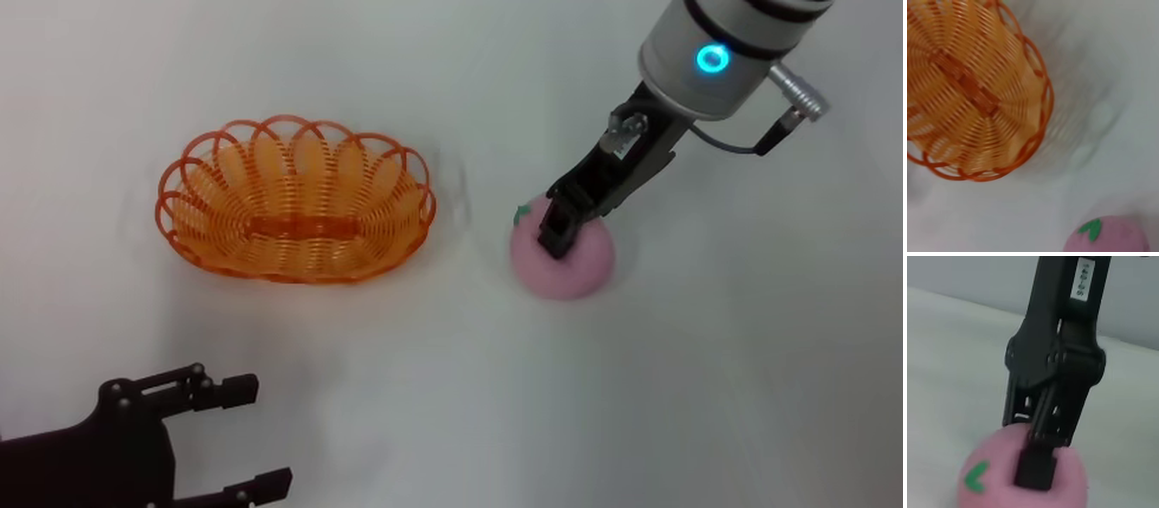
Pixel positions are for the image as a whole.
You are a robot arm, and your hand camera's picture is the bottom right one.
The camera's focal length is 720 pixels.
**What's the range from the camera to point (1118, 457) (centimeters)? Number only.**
53.1

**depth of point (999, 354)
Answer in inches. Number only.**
28.4

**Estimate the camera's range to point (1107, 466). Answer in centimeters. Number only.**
51.4

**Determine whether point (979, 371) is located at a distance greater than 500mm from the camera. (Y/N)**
Y

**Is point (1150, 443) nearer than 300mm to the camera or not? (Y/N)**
N

